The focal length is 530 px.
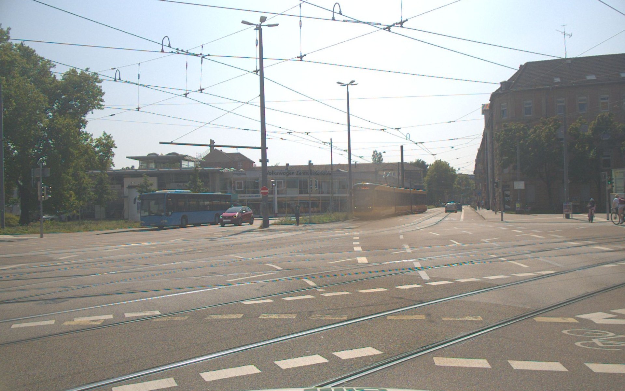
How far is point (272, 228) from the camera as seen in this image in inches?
1341

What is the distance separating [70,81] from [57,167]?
10.7 m

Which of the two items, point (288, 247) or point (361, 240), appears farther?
point (361, 240)

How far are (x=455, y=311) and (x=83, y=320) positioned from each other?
4.99 meters

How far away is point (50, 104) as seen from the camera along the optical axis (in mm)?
57810

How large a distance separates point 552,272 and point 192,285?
7215mm

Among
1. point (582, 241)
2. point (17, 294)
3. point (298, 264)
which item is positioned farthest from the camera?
point (582, 241)

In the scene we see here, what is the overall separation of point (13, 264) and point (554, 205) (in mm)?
56494

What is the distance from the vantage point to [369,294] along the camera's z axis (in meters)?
8.56

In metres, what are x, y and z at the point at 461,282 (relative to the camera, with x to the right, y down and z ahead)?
(2.63, 1.57, 9.62)

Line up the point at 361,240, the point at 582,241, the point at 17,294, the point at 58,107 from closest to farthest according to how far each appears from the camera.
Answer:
the point at 17,294 → the point at 582,241 → the point at 361,240 → the point at 58,107

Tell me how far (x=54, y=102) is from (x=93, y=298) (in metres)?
56.6

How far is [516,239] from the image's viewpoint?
66.2 ft

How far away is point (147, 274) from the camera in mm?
12024

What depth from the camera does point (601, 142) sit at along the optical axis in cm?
6748

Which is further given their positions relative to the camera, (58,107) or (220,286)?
(58,107)

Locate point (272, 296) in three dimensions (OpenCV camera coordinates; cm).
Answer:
(-75, 163, 866)

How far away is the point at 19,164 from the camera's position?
5125 centimetres

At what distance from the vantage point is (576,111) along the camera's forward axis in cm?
6835

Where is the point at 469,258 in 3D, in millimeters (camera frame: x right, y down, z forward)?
(3921, 1638, 13560)

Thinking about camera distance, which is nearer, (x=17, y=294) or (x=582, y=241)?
(x=17, y=294)

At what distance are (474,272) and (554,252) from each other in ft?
16.6

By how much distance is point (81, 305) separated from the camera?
27.0 ft
